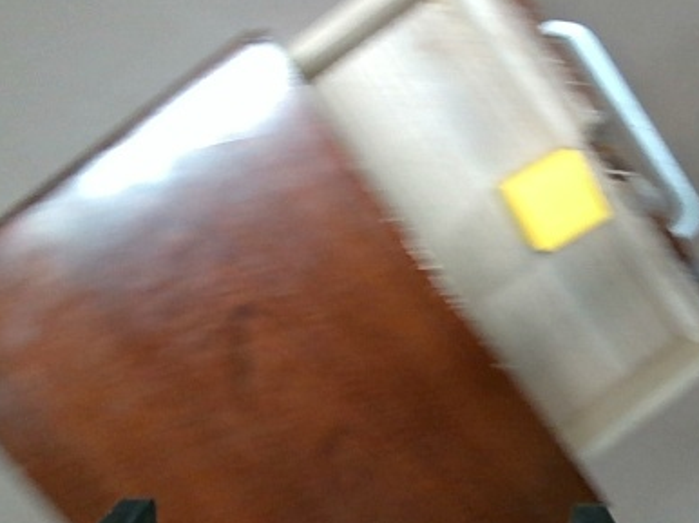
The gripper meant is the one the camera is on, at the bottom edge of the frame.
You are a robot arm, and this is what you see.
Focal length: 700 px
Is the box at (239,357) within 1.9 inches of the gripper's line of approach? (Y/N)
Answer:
N
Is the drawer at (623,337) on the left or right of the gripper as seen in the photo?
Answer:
The drawer at (623,337) is positioned to the gripper's right.
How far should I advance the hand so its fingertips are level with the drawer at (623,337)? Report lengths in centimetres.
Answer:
The along-axis distance from the fingertips to the drawer at (623,337) works out to 34.0 centimetres.
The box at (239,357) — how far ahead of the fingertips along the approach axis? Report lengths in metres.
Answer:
Along the tool axis, the box at (239,357) sits beyond the tool tip by 0.226 metres.
